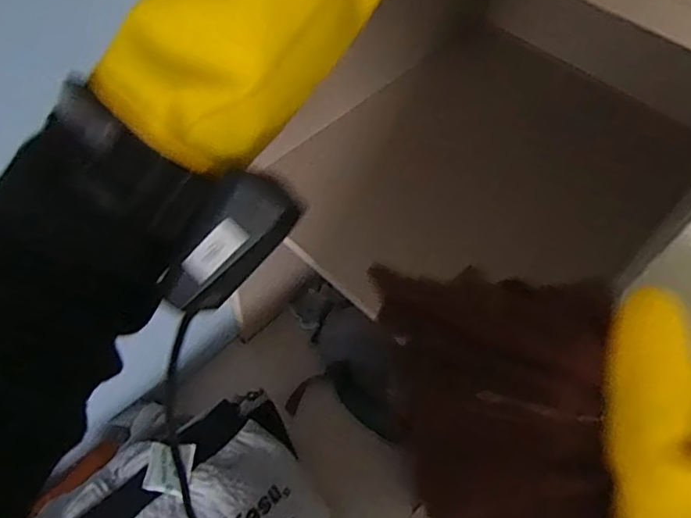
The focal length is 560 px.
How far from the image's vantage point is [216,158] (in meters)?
0.235

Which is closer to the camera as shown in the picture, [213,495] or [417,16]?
[213,495]

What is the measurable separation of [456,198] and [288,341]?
420 mm

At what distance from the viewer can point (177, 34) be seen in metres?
0.207

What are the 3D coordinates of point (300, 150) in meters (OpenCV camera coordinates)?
(-0.064, -0.154, 0.775)

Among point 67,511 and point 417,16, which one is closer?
point 67,511

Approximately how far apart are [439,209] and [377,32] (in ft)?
0.925

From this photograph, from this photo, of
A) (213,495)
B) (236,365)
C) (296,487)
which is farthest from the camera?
(236,365)

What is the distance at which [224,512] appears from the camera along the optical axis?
74.4 cm

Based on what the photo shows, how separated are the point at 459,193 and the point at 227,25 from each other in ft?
2.184

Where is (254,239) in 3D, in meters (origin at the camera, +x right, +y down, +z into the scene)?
(-0.038, -0.008, 0.227)

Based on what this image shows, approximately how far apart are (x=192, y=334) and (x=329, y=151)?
0.364m

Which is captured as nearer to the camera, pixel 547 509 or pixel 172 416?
pixel 547 509

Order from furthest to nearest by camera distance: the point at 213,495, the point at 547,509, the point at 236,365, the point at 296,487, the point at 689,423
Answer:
the point at 236,365
the point at 296,487
the point at 213,495
the point at 547,509
the point at 689,423

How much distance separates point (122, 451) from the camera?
0.805 m

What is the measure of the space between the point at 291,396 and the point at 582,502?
2.540ft

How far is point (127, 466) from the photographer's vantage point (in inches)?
30.65

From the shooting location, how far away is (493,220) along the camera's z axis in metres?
0.827

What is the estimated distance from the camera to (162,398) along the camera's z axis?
2.955 feet

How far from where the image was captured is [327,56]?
9.48 inches

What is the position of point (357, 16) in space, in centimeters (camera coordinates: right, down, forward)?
(0.5, -10.6, 23.8)

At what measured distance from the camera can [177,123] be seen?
0.698 ft
